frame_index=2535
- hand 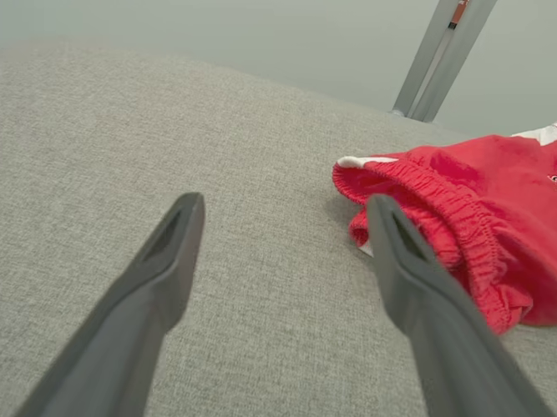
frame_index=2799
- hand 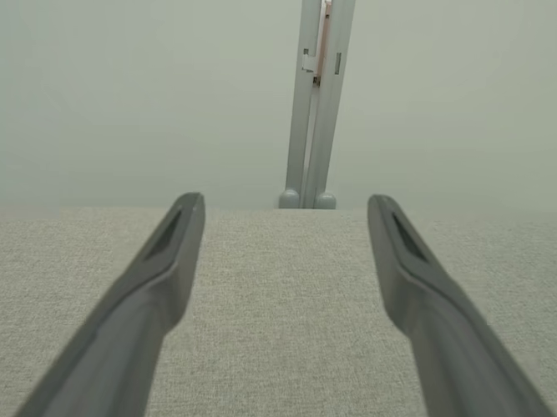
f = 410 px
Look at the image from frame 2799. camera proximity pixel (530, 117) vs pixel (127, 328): pixel (127, 328)
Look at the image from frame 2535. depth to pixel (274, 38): 690 mm
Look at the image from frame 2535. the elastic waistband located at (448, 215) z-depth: 201 mm
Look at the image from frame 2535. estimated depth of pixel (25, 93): 313 mm
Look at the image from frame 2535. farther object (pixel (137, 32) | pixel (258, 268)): pixel (137, 32)
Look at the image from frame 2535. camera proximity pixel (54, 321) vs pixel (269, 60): pixel (54, 321)
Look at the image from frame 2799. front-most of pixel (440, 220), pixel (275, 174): pixel (440, 220)
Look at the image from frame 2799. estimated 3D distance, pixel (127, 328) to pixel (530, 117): 893 mm
